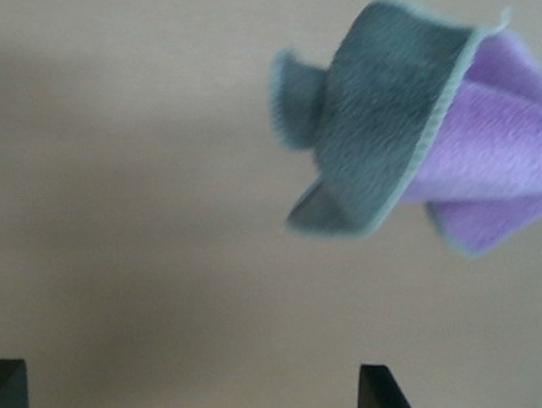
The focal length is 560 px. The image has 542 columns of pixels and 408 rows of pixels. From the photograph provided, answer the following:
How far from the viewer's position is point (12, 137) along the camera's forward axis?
1.538 feet

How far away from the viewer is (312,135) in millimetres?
244

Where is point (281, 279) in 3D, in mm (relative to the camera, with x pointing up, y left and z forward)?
(-87, -12, 657)

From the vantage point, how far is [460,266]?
0.819m

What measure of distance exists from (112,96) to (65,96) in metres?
0.042

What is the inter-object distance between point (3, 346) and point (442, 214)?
0.421m

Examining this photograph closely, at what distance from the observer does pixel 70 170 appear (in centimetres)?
50.2

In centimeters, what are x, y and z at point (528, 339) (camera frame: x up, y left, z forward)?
(-21.7, -41.5, 94.6)

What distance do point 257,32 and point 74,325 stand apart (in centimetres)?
34.5

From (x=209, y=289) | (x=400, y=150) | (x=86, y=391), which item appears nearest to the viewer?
(x=400, y=150)

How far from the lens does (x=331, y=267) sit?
693 mm

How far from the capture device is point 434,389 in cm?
84.8

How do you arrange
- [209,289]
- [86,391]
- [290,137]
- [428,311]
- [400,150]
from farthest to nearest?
[428,311] → [209,289] → [86,391] → [290,137] → [400,150]

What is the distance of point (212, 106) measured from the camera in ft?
1.850

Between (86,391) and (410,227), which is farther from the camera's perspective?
(410,227)

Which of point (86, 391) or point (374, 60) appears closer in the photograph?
point (374, 60)

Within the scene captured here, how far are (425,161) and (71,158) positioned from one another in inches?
14.47

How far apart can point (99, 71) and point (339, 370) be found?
479 millimetres

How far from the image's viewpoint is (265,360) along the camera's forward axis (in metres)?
0.670

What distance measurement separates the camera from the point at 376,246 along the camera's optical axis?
725 mm

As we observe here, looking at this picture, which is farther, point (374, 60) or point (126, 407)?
point (126, 407)

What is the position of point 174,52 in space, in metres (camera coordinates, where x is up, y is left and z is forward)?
(0.145, 0.093, 0.530)

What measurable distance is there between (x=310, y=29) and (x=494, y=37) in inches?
14.17
